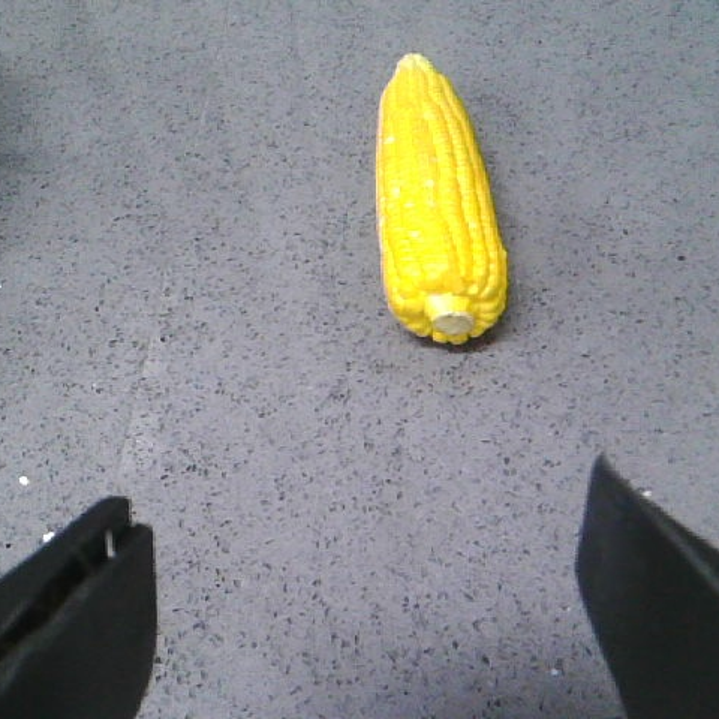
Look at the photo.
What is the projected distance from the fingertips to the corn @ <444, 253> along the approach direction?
About 7.1 in.
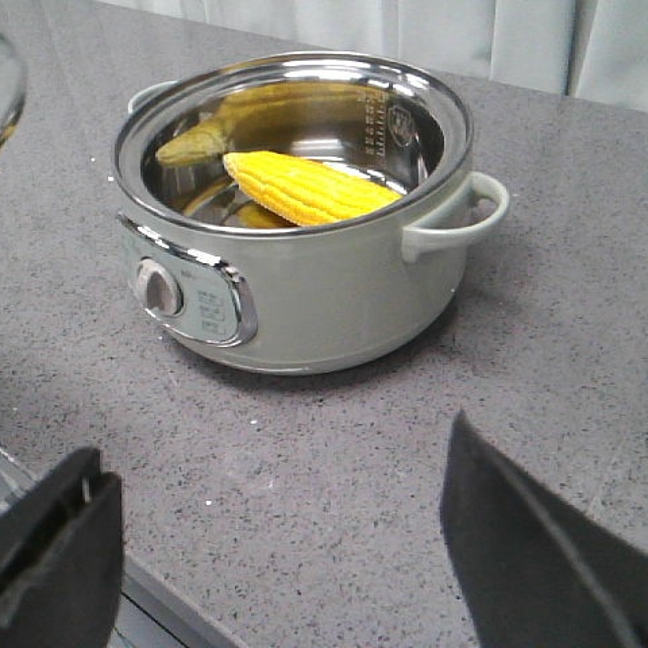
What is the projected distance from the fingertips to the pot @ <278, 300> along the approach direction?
About 10.4 in.
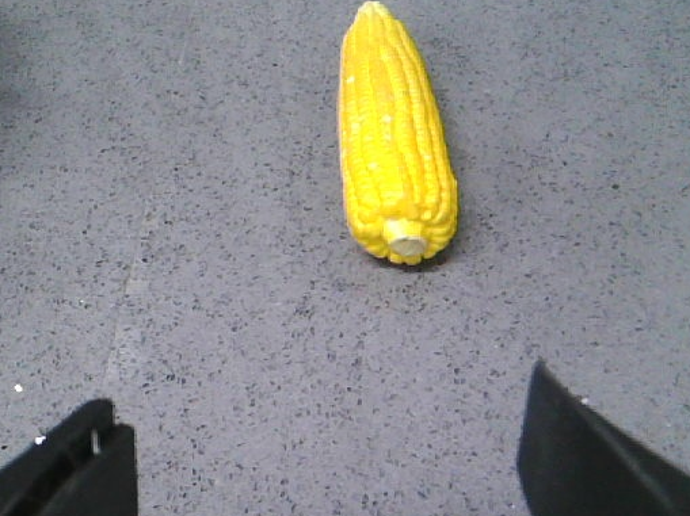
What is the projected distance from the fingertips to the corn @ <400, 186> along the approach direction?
About 7.0 in.
